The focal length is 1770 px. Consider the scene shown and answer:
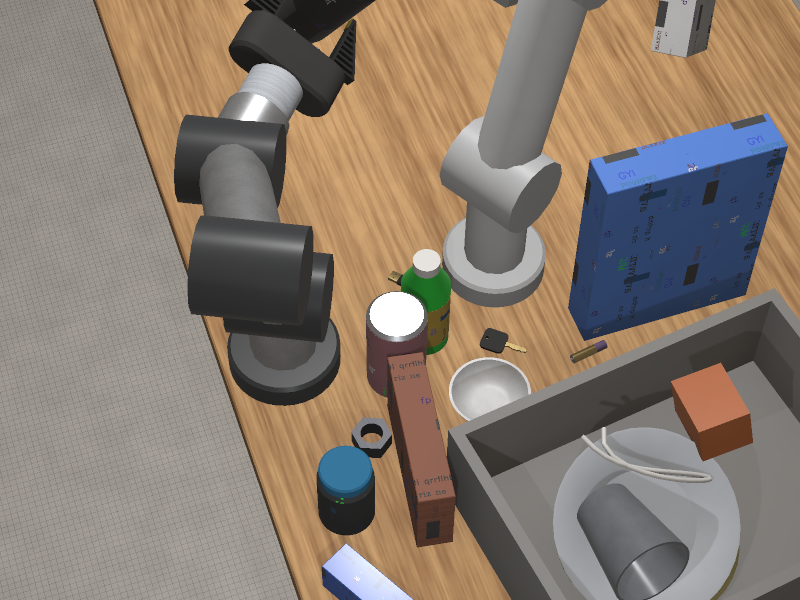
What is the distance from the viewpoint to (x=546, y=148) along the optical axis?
218.6 cm

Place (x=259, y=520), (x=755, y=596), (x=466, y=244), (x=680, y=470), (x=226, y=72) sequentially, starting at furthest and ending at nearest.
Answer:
1. (x=259, y=520)
2. (x=226, y=72)
3. (x=466, y=244)
4. (x=680, y=470)
5. (x=755, y=596)

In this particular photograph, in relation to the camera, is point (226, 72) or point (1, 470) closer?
point (226, 72)

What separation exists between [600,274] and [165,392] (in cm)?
106.1

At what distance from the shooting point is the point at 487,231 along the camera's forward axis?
1.970 metres

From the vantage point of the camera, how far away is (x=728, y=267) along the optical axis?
6.547 ft

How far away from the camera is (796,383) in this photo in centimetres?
192.6

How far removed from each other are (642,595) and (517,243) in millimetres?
444

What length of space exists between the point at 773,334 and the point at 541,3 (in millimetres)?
460

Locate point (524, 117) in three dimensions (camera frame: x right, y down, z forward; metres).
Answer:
(0.130, -0.190, 1.846)

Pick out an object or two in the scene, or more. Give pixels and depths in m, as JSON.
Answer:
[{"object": "nut", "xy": [375, 428], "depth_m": 1.938}, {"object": "jar", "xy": [346, 490], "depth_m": 1.797}]

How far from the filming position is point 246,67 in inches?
77.07

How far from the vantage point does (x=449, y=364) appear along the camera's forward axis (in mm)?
2000

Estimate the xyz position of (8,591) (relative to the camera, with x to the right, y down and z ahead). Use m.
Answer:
(-0.572, 0.426, 2.584)

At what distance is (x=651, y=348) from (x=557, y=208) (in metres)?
0.317

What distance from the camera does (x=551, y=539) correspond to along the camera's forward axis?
186.9 centimetres

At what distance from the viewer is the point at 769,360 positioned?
1965mm

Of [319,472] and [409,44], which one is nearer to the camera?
[319,472]
